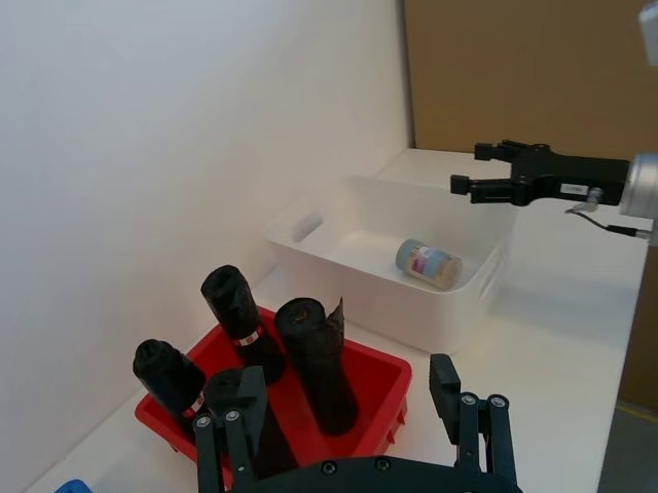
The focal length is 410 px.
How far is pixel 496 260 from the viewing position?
465mm

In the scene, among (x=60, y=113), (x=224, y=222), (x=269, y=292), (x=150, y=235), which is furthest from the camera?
(x=269, y=292)

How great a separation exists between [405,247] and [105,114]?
1.327 ft

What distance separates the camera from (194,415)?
380 mm

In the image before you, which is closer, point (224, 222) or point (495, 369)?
point (495, 369)

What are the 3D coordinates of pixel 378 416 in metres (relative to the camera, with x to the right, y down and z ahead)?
(0.042, 0.154, 0.353)

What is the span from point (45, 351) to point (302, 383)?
28.5cm

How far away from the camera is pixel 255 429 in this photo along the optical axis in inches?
6.32

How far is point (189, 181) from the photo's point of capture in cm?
53.0

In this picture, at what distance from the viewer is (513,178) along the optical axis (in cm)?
38.1

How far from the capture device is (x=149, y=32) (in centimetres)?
45.1

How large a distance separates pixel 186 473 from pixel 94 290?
0.226 m

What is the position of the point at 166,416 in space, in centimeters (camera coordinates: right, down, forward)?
(-17.2, 18.4, 42.0)

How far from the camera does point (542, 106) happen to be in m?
0.761

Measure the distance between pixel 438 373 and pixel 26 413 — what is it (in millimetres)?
466

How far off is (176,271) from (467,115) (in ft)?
2.180

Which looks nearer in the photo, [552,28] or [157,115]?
[157,115]

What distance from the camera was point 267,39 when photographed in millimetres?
585

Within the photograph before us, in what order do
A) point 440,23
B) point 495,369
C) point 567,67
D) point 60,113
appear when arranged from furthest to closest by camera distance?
point 440,23, point 567,67, point 495,369, point 60,113

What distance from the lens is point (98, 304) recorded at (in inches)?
18.31

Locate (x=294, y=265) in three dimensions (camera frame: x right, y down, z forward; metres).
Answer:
(-0.049, 0.033, 0.547)

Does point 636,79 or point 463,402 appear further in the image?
point 636,79

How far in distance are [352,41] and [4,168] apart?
58.4 centimetres
